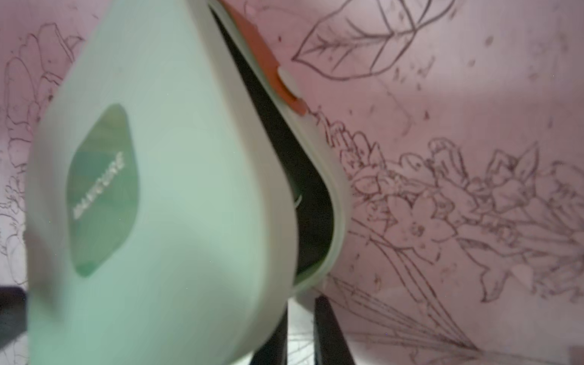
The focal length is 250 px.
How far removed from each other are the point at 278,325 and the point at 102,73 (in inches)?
3.68

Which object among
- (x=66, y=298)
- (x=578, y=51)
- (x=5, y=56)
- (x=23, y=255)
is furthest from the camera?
(x=23, y=255)

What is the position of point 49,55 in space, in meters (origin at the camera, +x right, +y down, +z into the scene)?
(-0.136, -0.067, 0.144)

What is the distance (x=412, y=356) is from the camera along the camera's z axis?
0.302 ft

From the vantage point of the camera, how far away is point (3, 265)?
0.651 ft

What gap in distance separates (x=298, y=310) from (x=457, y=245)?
6.4 centimetres

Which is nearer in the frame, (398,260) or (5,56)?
(398,260)

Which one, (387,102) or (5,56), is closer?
(387,102)

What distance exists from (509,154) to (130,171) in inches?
4.21

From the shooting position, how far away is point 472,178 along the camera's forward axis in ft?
0.251

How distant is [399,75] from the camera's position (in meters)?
0.079

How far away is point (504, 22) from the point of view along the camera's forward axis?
67 millimetres

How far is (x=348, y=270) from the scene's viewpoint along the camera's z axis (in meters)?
0.096

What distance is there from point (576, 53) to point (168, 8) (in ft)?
0.356

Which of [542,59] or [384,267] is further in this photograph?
[384,267]

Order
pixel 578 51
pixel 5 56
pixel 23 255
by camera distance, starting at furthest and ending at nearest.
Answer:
pixel 23 255
pixel 5 56
pixel 578 51

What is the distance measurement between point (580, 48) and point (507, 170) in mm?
33

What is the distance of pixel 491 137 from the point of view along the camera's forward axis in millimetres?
73

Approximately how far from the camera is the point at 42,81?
0.150m

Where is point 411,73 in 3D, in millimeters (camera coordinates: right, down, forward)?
(38, -32, 78)

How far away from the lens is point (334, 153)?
0.091 m

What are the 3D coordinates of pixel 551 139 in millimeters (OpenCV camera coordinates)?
(72, -11, 68)

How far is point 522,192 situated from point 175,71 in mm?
101
